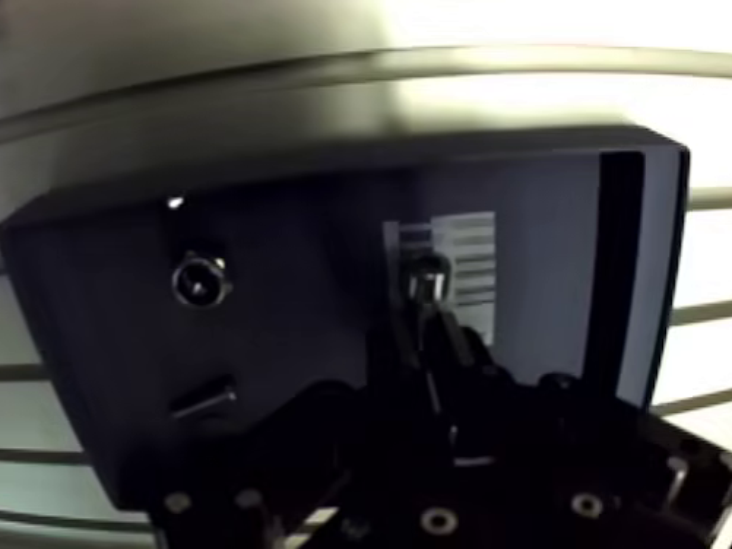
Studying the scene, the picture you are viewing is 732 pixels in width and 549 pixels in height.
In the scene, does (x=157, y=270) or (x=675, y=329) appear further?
(x=675, y=329)

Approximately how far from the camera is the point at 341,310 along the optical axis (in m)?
0.19

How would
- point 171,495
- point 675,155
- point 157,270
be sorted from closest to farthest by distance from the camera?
point 171,495
point 675,155
point 157,270

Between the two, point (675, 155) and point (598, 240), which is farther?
point (598, 240)

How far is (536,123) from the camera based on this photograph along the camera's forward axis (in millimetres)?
169

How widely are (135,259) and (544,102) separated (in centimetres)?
14.2

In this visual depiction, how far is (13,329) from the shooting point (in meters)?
0.19

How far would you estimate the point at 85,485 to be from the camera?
0.764 ft

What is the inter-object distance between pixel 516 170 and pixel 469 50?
0.04 metres

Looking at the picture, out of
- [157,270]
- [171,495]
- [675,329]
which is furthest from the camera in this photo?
[675,329]

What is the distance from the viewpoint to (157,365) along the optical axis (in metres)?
0.19

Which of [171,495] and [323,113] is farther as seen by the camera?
[323,113]

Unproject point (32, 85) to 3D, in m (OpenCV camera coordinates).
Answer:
(-0.108, -0.063, 0.153)

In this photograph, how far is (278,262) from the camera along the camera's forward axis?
0.584 ft

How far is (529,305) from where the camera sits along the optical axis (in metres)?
0.19

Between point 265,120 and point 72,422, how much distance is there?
12.5 cm

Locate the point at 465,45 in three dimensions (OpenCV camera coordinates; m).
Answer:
(0.031, -0.069, 0.158)

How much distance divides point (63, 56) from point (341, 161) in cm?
9.7

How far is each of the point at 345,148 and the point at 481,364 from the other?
74mm

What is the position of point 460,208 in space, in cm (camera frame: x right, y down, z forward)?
(3.0, -2.1, 17.3)

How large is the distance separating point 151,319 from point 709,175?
0.21 m

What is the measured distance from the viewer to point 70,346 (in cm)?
17.5

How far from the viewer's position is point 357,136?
0.554 feet
